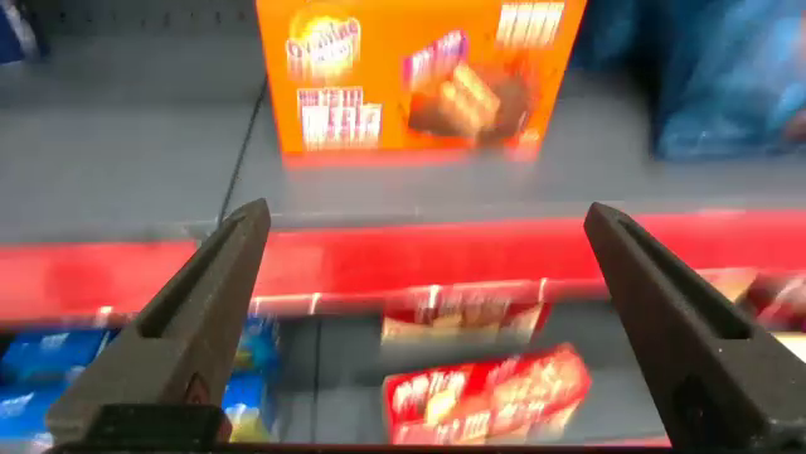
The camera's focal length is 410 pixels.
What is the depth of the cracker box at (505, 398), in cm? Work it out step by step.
Real span ≈ 25.1 cm
Edge pixels: (386, 420), (590, 383)
Apparent span = sqrt((590 - 386)^2 + (420 - 383)^2) = 207 px
Depth = focal length * real span / apparent span = 410 * 25.1 / 207 = 49.7 cm
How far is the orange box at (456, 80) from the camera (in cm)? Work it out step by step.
Real span ≈ 18.4 cm
Edge pixels: (270, 80), (561, 80)
Apparent span = 561 - 270 = 291 px
Depth = focal length * real span / apparent span = 410 * 18.4 / 291 = 25.9 cm
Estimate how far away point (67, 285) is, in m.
0.223
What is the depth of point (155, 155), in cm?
27.3
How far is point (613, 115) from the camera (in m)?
0.338
